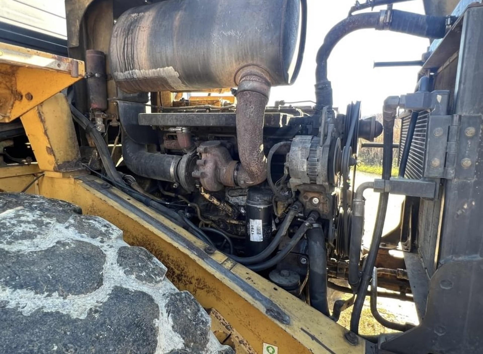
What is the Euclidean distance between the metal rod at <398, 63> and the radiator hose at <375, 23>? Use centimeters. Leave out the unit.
21.1
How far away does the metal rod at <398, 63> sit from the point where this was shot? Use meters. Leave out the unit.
1.832
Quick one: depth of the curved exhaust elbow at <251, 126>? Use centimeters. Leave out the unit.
135.2
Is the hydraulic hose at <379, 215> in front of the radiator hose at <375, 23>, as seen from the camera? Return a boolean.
true
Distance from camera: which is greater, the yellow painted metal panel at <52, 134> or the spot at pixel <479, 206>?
yellow painted metal panel at <52, 134>
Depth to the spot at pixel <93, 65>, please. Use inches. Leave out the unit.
65.7
